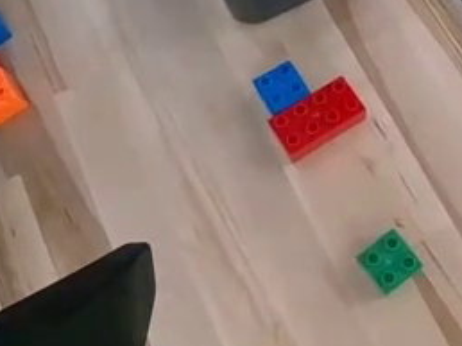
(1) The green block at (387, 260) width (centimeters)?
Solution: The true width of the green block at (387, 260) is 3 centimeters.
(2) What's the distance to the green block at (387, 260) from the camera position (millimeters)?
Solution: The camera sees the green block at (387, 260) at a depth of 381 millimeters.
